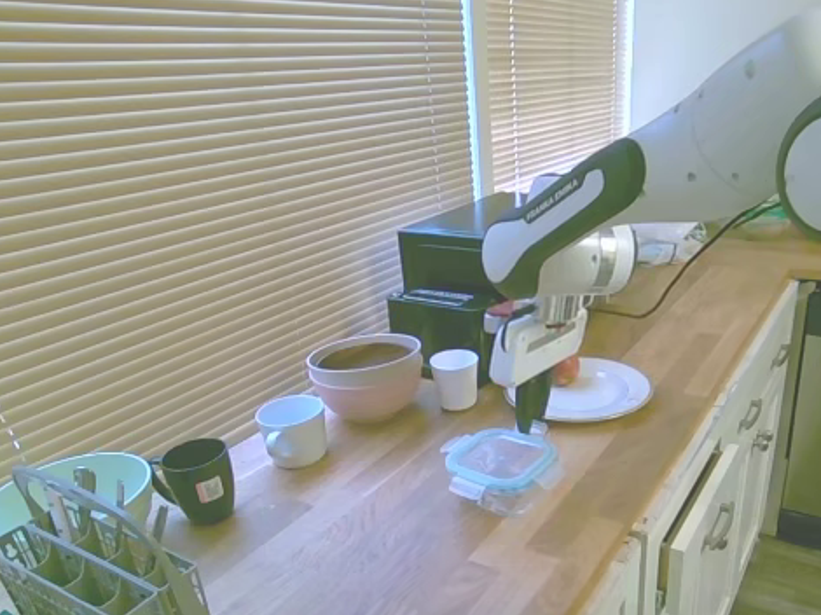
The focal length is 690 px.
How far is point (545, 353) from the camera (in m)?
0.917
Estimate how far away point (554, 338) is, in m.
0.930
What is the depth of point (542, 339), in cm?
90.2
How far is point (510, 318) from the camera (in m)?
0.841
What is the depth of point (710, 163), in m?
0.547
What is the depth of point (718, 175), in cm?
55.0
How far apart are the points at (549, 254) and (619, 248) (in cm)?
11.3
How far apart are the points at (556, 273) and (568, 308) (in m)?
0.142
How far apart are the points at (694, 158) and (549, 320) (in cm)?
34.5
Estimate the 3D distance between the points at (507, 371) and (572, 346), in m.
0.161
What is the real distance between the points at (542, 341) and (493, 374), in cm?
8.5
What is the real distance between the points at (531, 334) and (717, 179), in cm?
35.1
